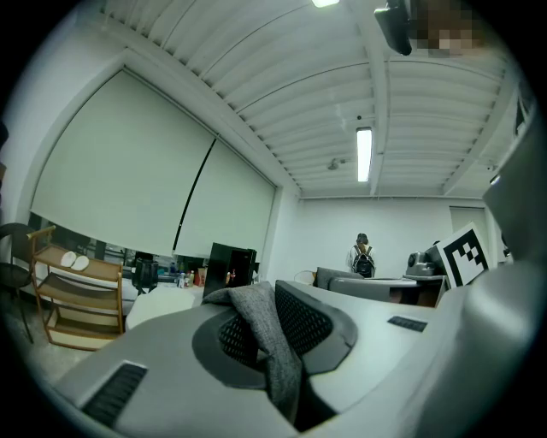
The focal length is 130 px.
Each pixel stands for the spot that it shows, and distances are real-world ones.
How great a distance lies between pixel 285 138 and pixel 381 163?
1683 millimetres

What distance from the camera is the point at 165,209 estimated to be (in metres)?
1.199

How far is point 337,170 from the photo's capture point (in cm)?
249.8

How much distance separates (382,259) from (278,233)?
2.477 meters

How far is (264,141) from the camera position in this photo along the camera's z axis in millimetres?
2118

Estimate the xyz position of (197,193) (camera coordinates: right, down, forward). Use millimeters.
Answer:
(-991, -345, 1528)

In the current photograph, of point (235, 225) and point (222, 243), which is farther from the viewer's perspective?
point (235, 225)

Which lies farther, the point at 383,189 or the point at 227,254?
the point at 383,189

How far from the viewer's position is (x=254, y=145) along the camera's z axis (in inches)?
78.91

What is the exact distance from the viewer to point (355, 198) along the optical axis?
304.2 cm

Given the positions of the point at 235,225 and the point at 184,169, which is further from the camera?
the point at 235,225

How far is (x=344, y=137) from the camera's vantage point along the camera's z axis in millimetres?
1662

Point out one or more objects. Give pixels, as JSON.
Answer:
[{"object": "grey fabric strap", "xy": [267, 339]}]

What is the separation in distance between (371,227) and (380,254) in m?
0.679

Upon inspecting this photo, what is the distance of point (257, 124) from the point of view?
1.790 m

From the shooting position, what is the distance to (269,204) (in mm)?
2883

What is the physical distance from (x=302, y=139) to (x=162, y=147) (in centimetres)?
200.9

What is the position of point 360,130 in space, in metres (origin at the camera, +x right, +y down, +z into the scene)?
(0.982, -1.023, 1.134)
